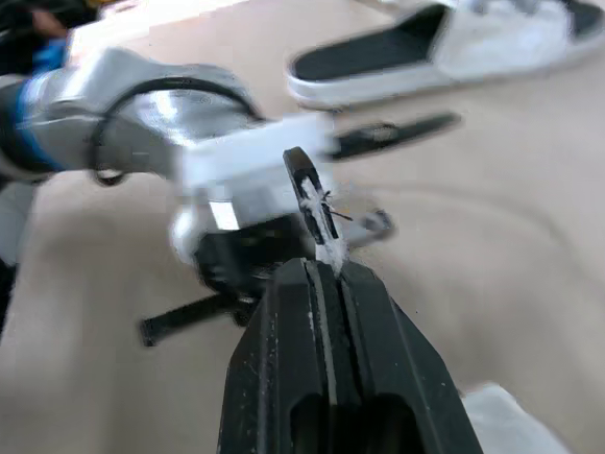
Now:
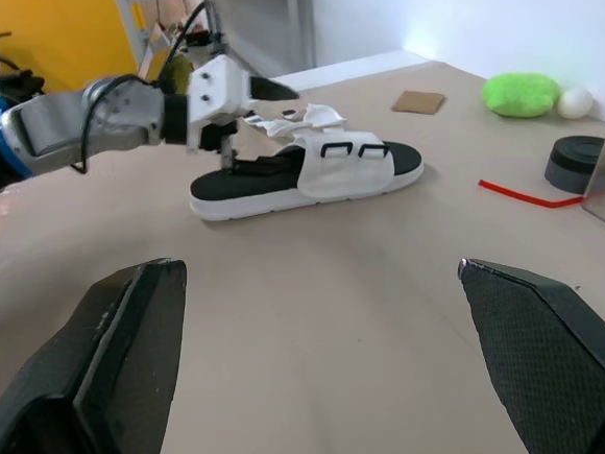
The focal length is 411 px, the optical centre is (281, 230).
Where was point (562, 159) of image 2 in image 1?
out of view
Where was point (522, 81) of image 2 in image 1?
out of view
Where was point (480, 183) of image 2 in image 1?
out of view
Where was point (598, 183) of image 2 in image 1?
out of view
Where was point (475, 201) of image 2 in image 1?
out of view
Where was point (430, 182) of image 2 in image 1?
out of view
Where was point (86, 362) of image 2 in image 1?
on the gripper
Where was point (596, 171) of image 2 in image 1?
out of view
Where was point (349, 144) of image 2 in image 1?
out of view
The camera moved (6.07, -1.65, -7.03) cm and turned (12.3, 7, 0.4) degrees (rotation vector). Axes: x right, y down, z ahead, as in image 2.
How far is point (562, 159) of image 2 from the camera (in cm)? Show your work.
In image 1: out of view, so can't triangulate
Depth by eye ≈ 41.3 cm
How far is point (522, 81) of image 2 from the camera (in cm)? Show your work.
In image 1: out of view, so can't triangulate
Depth by eye ≈ 54.5 cm
